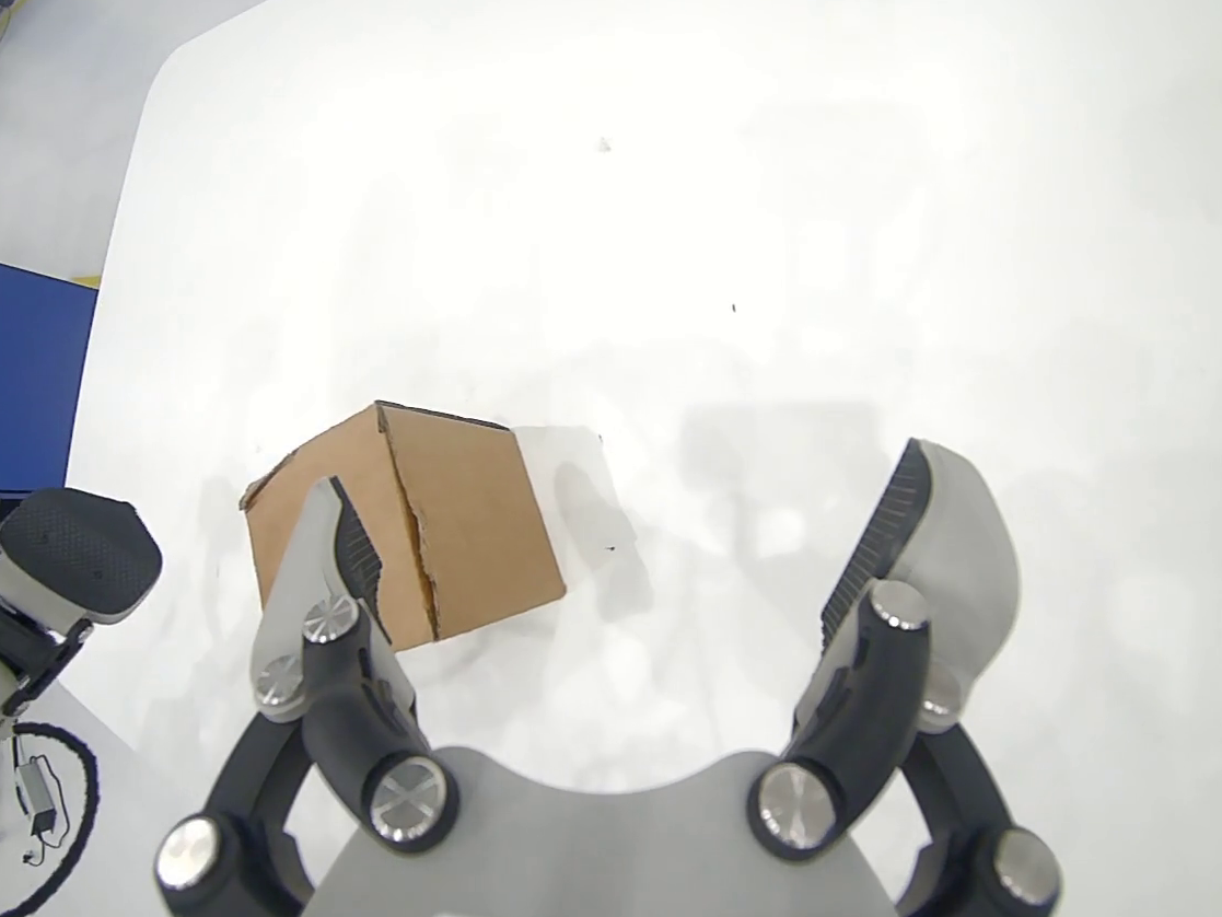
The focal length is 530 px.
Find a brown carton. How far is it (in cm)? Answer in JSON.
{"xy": [441, 489], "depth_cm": 18.5}
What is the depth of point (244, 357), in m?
0.349
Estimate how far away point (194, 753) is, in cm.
33.4
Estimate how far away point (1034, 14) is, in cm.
17.5
